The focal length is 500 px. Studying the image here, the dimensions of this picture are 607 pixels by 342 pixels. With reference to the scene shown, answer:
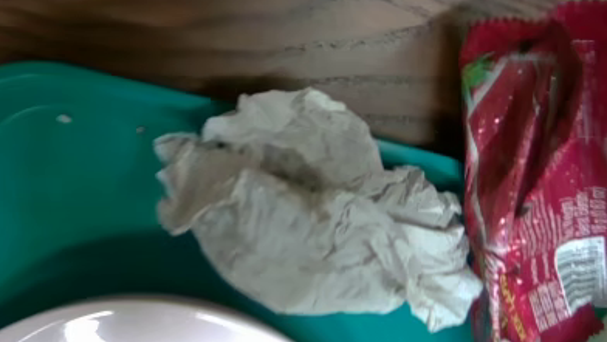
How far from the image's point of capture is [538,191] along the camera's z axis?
6.17 inches

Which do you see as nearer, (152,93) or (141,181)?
(152,93)

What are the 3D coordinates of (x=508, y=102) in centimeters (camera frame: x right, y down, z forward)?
(6.1, -2.0, 15.9)

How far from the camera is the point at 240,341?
187mm

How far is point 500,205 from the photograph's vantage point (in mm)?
160

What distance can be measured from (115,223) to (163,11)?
76mm

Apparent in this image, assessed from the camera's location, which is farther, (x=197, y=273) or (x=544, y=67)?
(x=197, y=273)

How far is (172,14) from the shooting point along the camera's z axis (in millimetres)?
165

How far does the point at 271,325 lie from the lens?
0.20 m

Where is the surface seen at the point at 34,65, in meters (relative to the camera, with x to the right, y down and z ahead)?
(-0.079, -0.031, 0.144)

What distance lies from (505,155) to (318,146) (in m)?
0.06

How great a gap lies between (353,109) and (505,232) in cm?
6.5

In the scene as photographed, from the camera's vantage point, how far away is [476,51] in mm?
164

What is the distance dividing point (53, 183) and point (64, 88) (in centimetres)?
3.7

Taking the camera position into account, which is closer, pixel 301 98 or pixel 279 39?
pixel 301 98

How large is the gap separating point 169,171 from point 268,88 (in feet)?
0.17

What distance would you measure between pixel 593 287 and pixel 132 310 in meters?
0.17

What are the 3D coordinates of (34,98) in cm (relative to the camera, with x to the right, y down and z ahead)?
(-8.6, -2.4, 15.7)

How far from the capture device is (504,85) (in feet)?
0.52

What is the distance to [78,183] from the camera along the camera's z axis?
0.17m

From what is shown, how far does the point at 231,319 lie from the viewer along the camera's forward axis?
181 mm
